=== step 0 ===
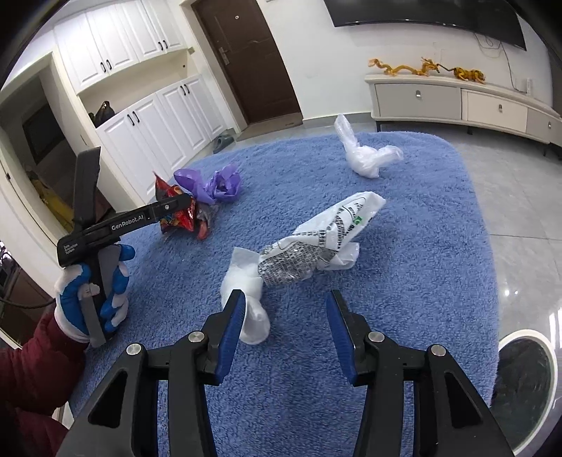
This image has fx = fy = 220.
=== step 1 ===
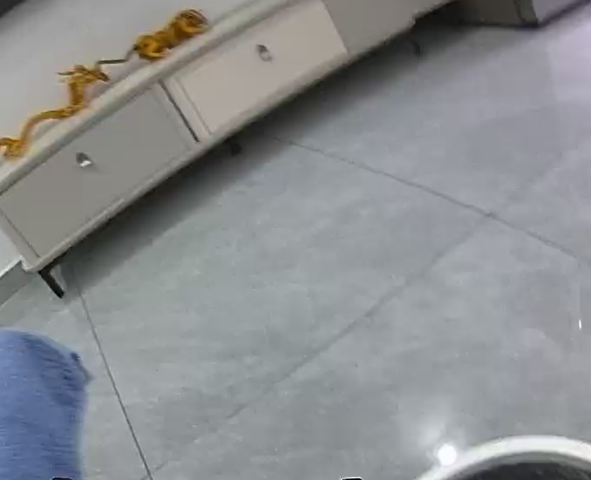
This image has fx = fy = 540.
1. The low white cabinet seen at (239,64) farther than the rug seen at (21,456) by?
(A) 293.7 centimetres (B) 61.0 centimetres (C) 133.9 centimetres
(C) 133.9 centimetres
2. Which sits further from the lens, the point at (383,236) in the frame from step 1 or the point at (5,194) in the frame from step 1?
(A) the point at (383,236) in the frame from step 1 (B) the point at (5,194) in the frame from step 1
(B) the point at (5,194) in the frame from step 1
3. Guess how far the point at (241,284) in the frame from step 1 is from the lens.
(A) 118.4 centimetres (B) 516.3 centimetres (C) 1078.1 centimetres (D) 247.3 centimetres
(A) 118.4 centimetres
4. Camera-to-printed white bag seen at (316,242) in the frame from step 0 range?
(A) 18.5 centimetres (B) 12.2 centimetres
(B) 12.2 centimetres
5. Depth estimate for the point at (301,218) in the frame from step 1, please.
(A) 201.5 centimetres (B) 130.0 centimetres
(B) 130.0 centimetres
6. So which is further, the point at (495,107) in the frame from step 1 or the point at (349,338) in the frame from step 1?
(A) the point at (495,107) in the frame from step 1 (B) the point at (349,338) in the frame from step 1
(A) the point at (495,107) in the frame from step 1
